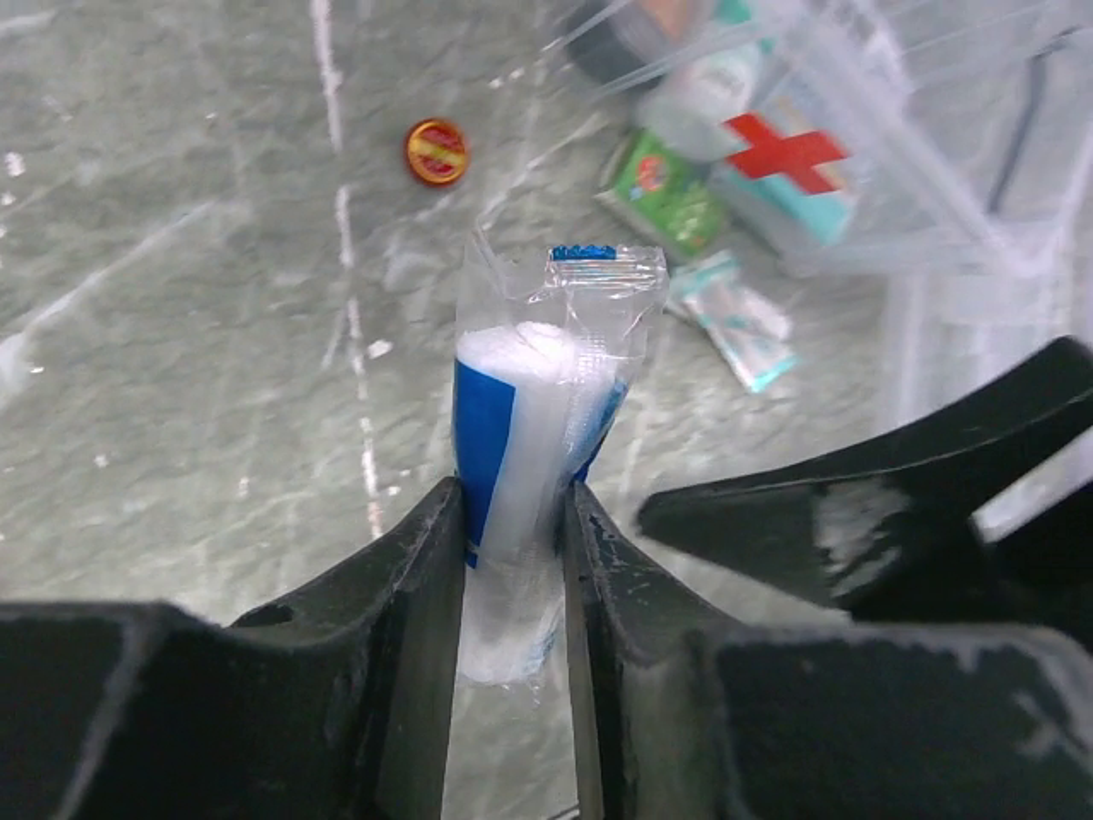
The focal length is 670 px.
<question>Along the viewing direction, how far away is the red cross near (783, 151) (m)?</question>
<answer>0.276</answer>
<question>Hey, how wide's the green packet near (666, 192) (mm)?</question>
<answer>39</answer>
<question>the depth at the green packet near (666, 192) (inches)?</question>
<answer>11.9</answer>
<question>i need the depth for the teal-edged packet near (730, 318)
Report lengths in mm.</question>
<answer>344</answer>
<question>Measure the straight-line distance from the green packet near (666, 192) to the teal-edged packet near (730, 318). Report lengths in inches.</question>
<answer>3.0</answer>
